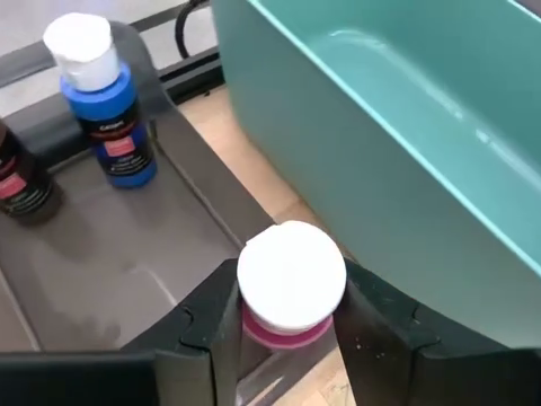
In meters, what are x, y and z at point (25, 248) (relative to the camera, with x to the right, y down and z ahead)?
(-0.148, 0.028, 0.210)

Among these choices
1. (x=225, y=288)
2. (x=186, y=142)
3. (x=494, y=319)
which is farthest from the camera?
(x=186, y=142)

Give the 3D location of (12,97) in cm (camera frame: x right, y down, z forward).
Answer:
(-17.1, -7.0, 23.1)

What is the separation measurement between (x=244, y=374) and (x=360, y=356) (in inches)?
5.02

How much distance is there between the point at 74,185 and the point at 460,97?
0.946 ft

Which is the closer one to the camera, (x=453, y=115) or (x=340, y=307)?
(x=340, y=307)

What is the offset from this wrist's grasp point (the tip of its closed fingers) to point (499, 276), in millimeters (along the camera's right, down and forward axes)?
(69, 3, 9)

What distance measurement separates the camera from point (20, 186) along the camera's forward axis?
7.47 inches

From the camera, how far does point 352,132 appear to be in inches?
5.52

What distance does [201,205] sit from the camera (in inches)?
9.26

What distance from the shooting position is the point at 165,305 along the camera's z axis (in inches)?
8.08

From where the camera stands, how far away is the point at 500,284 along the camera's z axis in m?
0.120

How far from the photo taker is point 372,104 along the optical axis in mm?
288

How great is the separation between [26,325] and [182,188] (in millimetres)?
118

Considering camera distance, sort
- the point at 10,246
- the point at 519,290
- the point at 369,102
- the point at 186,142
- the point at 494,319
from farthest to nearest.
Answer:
the point at 369,102
the point at 186,142
the point at 10,246
the point at 494,319
the point at 519,290

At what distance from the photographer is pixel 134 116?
0.190m

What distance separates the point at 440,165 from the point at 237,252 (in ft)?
0.520

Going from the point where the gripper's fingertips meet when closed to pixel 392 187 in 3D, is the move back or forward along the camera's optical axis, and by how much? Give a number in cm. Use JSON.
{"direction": "forward", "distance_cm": 2.9}

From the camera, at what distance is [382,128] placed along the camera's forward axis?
0.404ft

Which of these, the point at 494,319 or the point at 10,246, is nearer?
the point at 494,319

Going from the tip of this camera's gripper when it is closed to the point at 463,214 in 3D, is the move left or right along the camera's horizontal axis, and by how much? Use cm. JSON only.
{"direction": "right", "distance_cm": 5.6}

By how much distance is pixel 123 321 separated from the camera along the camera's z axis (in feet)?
0.651

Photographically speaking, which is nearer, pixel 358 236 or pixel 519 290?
pixel 519 290

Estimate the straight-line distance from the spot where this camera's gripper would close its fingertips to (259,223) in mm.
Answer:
125

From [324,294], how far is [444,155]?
0.225m

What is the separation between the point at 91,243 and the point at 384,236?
168mm

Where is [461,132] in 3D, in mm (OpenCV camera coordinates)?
(143, -53, 282)
